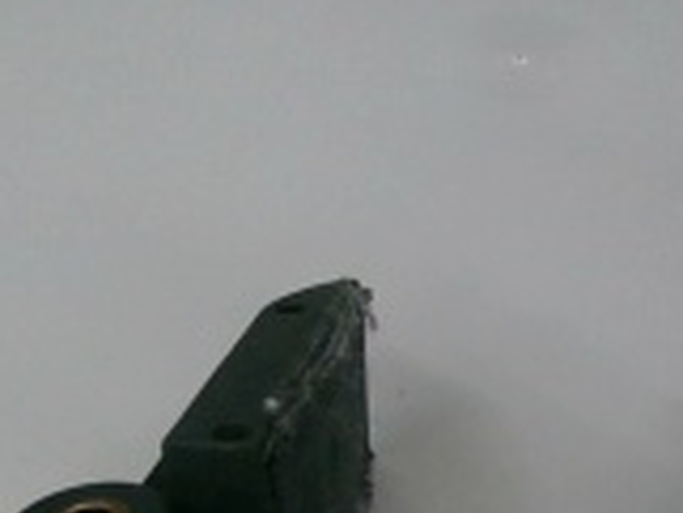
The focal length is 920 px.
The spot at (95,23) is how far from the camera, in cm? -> 19.5 cm
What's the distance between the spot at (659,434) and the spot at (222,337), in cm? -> 6.0 cm
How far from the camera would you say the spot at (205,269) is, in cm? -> 14.0 cm
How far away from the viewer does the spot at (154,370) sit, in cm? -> 12.6 cm
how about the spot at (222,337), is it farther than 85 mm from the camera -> yes
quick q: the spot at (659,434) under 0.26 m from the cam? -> yes
